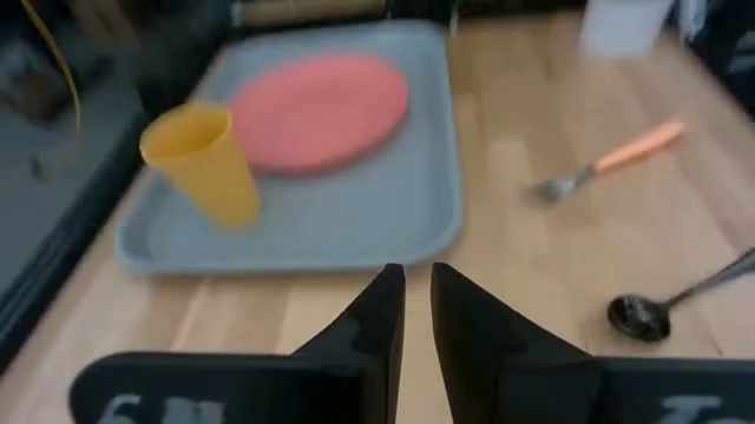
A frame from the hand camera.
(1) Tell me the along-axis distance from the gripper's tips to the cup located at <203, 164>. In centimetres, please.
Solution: Around 22.1 centimetres
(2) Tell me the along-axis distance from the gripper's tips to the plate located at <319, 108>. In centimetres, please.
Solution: Around 42.5 centimetres
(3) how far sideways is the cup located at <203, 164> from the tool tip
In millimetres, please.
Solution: Left by 161 millimetres
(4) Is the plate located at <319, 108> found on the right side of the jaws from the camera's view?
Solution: No
